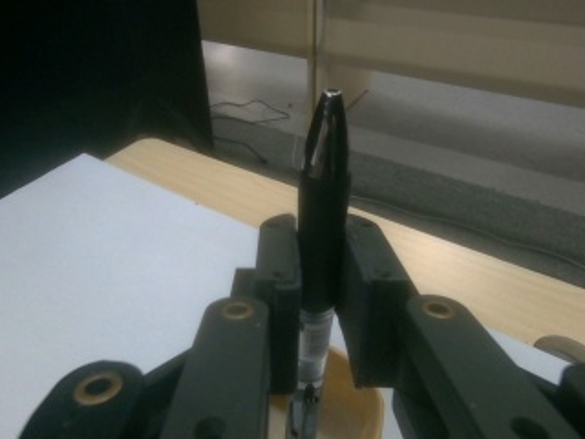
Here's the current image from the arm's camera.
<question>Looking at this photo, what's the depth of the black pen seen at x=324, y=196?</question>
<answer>approx. 0.086 m</answer>
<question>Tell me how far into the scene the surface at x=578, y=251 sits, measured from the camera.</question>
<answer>approx. 1.296 m</answer>
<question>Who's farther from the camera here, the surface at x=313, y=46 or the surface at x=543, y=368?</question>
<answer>the surface at x=313, y=46</answer>
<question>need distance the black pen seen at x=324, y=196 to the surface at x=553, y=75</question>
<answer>approx. 1.527 m</answer>
